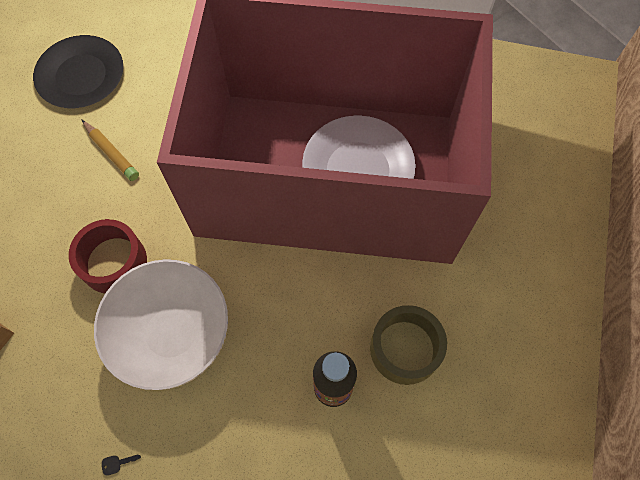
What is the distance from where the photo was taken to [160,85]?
1.006m

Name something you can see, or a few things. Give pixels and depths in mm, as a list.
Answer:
- plate (78, 71): 1012 mm
- key (116, 463): 781 mm

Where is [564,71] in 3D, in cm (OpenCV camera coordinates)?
(40.5, -27.9, 101.6)

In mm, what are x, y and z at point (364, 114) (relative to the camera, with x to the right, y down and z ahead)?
(71, -201, 981)

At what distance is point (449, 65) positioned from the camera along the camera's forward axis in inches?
33.97

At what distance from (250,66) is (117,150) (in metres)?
0.242

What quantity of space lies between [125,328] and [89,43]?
1.646ft

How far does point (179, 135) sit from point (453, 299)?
0.434 m

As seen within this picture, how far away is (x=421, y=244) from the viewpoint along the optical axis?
83.3 centimetres

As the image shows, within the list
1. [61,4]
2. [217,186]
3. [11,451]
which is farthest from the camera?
[61,4]

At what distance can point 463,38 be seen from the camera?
81.0cm

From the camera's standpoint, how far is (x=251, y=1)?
79.2 cm

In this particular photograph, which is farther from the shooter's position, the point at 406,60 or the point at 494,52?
the point at 494,52

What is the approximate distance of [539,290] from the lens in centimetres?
87.1

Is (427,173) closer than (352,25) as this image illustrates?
No

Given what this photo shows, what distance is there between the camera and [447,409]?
2.655 ft

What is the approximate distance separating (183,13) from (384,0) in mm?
1280

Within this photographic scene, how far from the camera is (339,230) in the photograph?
2.692 ft
